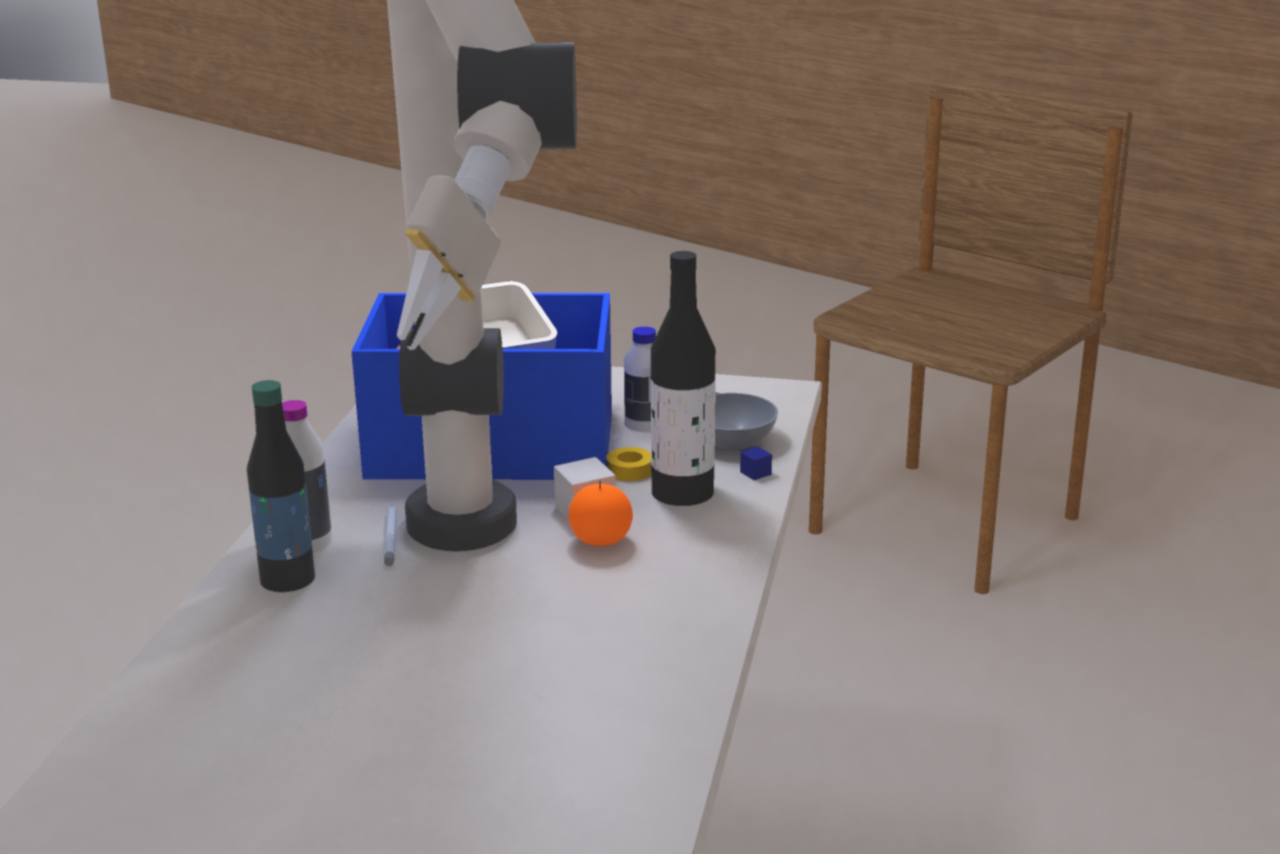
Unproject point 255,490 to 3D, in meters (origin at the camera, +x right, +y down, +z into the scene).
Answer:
(-0.406, 0.067, 1.758)

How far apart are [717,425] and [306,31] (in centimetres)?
416.4

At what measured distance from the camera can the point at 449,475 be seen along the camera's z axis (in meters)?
1.869

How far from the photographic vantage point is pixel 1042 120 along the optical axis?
318.5 cm

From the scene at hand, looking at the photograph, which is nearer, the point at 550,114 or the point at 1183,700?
the point at 550,114

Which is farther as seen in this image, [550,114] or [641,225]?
[641,225]

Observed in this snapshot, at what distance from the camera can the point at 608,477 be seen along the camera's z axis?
6.331ft

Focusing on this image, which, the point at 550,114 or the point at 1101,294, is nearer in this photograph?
the point at 550,114

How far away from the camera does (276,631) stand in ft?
5.679

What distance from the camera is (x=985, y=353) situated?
3045 mm

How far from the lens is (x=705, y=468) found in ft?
6.459

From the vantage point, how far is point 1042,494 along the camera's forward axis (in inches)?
139.17

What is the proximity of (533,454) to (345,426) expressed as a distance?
0.306 m

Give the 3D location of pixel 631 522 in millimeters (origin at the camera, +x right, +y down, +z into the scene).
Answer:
(-10, 108, 1880)

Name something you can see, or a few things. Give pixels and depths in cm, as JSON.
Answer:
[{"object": "cube", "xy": [756, 463], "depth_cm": 203.0}]

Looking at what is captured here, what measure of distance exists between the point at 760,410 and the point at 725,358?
2.080 meters

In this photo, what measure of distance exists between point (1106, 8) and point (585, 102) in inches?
68.23

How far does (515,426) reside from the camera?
2.015m
